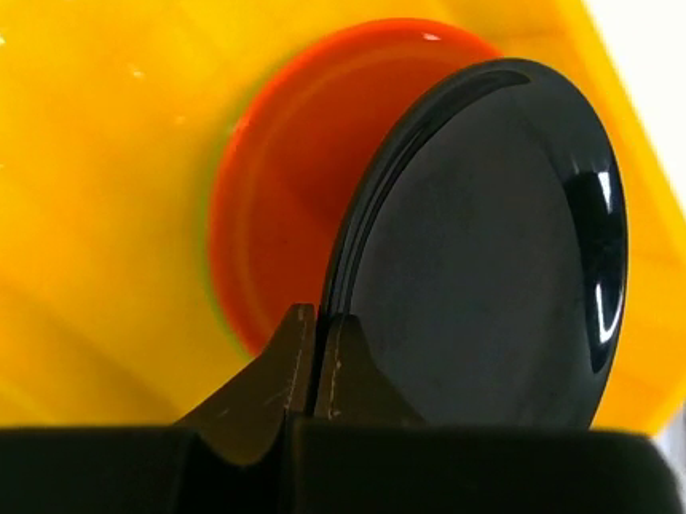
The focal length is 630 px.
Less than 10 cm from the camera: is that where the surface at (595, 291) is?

no

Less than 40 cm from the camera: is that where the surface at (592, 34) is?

yes

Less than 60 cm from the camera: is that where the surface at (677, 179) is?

yes

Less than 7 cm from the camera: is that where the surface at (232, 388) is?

no

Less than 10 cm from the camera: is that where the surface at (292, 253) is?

no

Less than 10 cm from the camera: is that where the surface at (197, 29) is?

no

